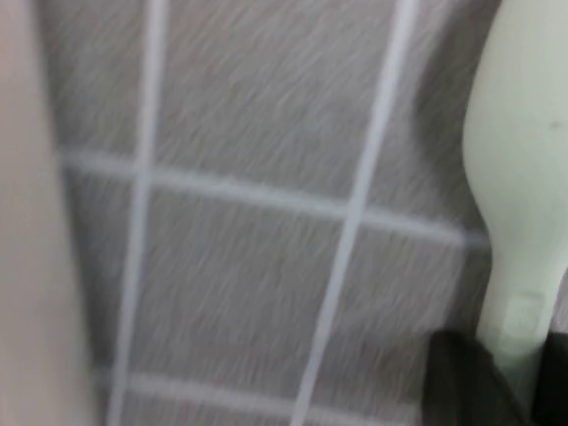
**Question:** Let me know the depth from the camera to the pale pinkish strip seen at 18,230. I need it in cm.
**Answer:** 11.7cm

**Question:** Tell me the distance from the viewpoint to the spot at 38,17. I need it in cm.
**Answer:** 10.5cm

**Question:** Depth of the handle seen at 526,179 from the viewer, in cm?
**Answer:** 9.8cm

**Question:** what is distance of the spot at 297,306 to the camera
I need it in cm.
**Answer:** 12.2cm

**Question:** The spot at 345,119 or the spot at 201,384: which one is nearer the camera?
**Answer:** The spot at 345,119

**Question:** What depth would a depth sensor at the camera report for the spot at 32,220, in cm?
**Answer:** 11.7cm

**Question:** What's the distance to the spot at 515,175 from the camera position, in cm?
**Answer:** 9.9cm

